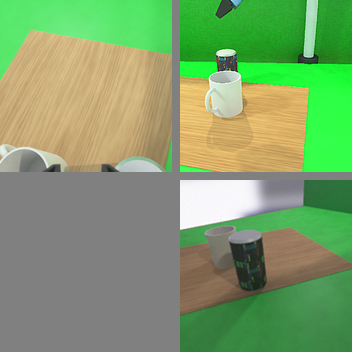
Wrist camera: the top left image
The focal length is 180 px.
Q: Distance of the spot at (100,143) relative to the spot at (101,130), in mm?
A: 25 mm
Q: How far is the spot at (100,143) from where the picture was taken, in mm?
A: 328 mm
Q: I'd like the distance from the camera to the spot at (138,166). Measure in mm.
A: 194 mm
Q: please estimate depth for the spot at (164,41)
Measure in mm.
A: 401 mm
Q: Report the point-to-point distance between the spot at (138,166) and the spot at (8,96). Measure in mm.
A: 327 mm
Q: depth from camera for the spot at (101,130)
Measure in mm.
A: 338 mm
Q: Tell me if the spot at (114,24) is nearer to the camera than 610 mm.
A: yes
